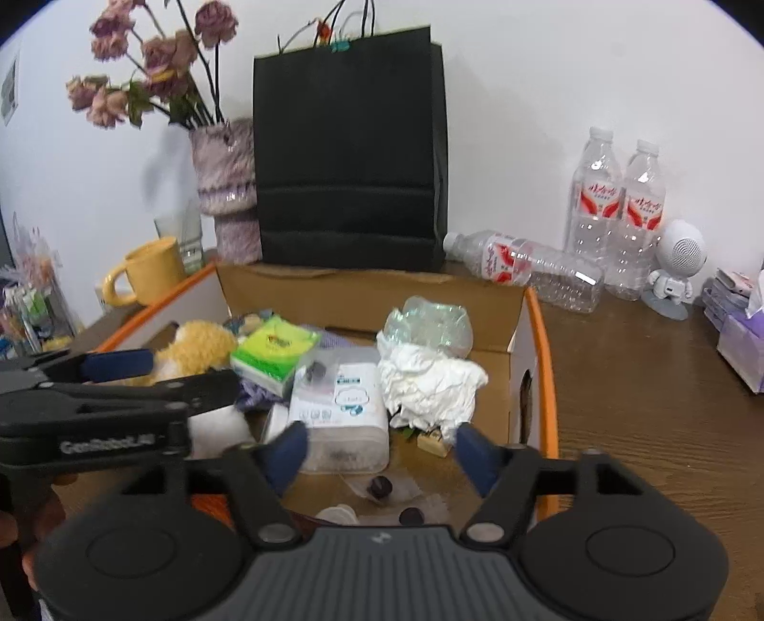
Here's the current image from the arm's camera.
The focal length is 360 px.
The true width of the white plastic container seen at x=335, y=393 is 6.1 cm.
Straight-line distance, the black paper bag seen at x=351, y=134 to the yellow mug seen at x=152, y=268: 33.6 cm.
When the white plastic container seen at x=335, y=393 and the black paper bag are compared by camera distance, the farther is the black paper bag.
